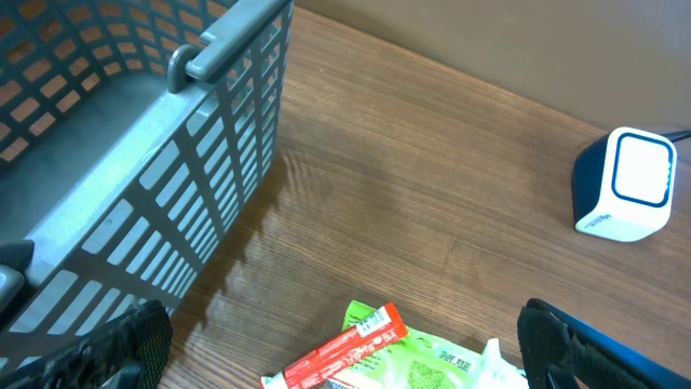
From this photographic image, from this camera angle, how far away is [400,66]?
1.797 feet

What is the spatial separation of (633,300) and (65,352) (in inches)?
21.95

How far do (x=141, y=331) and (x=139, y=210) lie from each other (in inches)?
4.45

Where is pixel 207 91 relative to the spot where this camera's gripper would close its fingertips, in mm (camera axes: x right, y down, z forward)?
(-65, -83, 71)

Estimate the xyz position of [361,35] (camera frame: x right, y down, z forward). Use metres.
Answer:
(0.023, -0.259, 0.566)

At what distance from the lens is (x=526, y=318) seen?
0.093m

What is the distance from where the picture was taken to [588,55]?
0.468m

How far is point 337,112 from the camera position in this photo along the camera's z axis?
0.493 m

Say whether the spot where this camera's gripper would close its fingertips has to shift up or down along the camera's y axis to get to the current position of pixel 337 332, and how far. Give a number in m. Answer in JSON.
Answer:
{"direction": "down", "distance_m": 0.111}

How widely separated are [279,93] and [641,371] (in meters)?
0.285

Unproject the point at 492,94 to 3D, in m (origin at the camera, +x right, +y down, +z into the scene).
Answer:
(0.229, -0.158, 0.548)

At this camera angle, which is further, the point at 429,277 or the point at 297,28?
the point at 297,28

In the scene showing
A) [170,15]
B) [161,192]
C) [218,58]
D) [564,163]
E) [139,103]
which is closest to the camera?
[218,58]

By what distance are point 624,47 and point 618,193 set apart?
19.2 cm

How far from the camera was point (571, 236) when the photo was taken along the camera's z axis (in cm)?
45.9

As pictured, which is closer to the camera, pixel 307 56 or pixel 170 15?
pixel 170 15

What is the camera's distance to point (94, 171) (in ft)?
0.460

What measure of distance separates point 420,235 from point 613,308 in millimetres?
252

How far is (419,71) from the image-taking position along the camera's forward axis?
0.548 metres

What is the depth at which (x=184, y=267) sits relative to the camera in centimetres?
28.7

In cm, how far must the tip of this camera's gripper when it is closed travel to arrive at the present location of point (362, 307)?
29.6

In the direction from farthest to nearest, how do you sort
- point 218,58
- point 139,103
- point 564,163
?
point 564,163
point 139,103
point 218,58

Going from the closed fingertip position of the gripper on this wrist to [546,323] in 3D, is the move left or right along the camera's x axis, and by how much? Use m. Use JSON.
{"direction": "right", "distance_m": 0.049}

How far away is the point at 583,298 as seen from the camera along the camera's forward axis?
42.3 cm

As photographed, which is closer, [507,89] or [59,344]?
[59,344]

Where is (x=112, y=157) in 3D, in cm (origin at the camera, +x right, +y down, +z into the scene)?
(-9.7, -1.6, 14.4)

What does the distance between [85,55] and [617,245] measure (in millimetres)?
703
